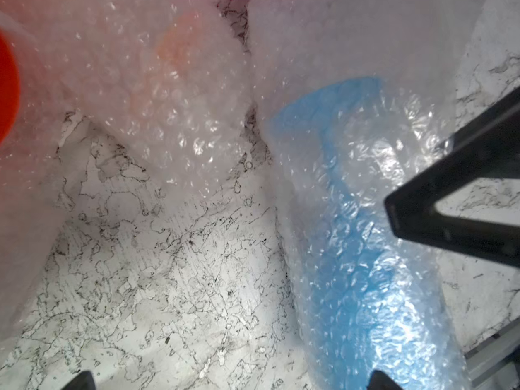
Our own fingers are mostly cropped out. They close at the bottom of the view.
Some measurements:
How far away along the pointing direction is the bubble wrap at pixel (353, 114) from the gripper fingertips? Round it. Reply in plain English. Around 9 cm forward.
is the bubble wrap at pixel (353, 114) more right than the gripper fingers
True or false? true
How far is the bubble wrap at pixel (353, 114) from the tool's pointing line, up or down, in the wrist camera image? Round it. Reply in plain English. The bubble wrap at pixel (353, 114) is 7 cm up.
